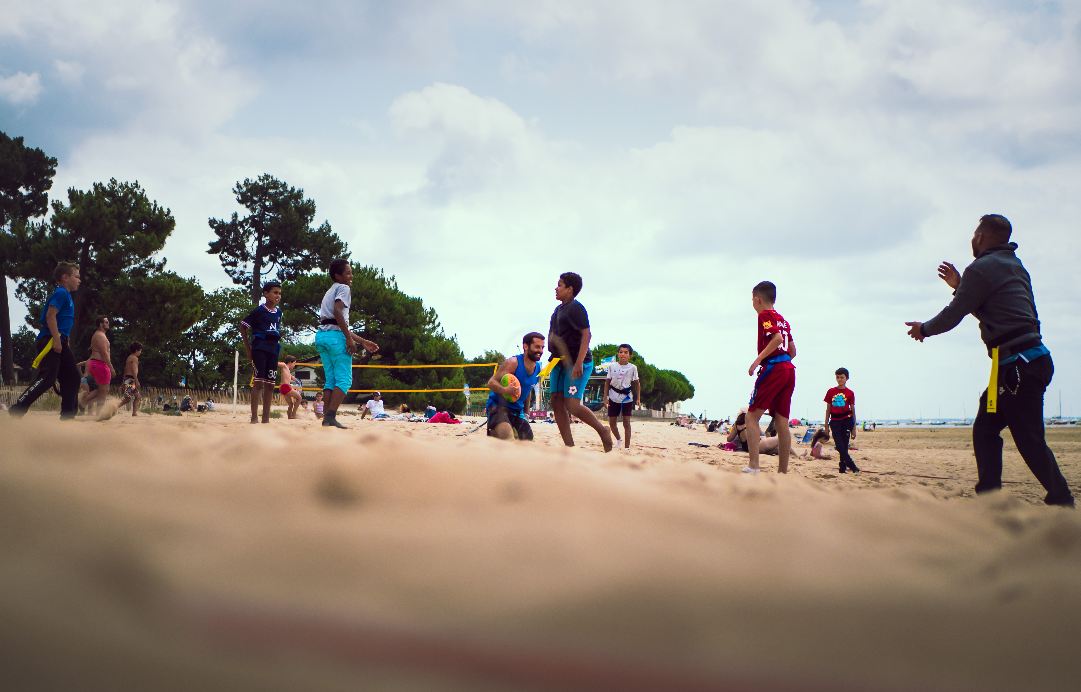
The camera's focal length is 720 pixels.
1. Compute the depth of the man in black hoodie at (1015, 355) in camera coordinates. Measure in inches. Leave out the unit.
161.4
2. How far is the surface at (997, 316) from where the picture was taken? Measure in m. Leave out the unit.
4.190
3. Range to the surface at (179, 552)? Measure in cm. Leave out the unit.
217.7
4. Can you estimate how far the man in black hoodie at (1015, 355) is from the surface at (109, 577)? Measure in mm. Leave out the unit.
4480
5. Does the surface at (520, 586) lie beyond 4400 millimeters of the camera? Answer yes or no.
no
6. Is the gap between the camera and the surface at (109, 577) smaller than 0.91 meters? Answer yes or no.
no
